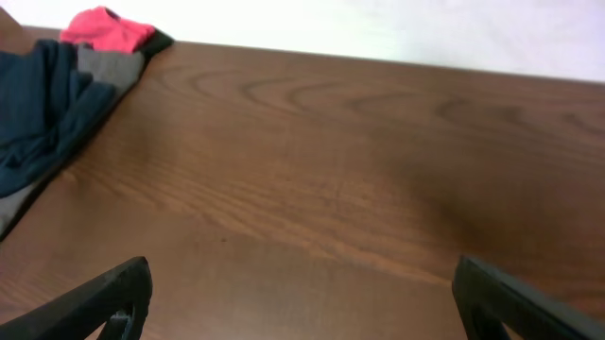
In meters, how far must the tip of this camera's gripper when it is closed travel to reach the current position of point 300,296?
0.30

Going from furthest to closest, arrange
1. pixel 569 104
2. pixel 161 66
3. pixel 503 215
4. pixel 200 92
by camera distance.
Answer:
pixel 161 66 > pixel 200 92 > pixel 569 104 > pixel 503 215

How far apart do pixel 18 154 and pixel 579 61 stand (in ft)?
2.83

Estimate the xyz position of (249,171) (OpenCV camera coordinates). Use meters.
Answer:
(-0.077, 0.004, 0.466)

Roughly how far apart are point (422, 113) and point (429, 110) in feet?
0.04

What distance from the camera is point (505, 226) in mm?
370

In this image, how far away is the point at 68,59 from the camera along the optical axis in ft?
1.97

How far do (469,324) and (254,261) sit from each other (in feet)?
1.12

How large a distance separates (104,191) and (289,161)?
30.6 cm

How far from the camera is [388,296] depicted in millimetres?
354

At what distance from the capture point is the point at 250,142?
49.3 cm

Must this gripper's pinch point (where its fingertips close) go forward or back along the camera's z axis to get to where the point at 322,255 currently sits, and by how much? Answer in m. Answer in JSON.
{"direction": "forward", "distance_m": 0.293}

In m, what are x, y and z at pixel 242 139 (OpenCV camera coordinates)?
(-0.093, -0.048, 0.497)

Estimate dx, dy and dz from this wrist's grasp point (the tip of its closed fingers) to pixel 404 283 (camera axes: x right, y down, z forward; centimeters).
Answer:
(12.2, 10.0, 26.3)

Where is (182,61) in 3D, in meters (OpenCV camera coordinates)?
(-0.235, -0.215, 0.614)

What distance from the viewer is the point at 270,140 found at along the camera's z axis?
48.7 centimetres

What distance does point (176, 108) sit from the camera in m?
0.56

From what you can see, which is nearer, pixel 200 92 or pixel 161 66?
pixel 200 92

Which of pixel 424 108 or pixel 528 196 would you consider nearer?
pixel 528 196

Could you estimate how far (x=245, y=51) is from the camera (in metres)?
0.60

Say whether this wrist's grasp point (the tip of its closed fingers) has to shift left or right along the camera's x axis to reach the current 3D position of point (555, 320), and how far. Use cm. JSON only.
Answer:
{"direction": "right", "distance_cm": 5.0}

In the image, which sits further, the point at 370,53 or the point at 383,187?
the point at 370,53

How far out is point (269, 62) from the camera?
573mm

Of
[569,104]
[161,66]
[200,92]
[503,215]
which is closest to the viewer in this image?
[503,215]

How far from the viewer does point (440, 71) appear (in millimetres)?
498

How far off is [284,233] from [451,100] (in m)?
0.32

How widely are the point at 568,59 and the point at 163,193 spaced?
62.0cm
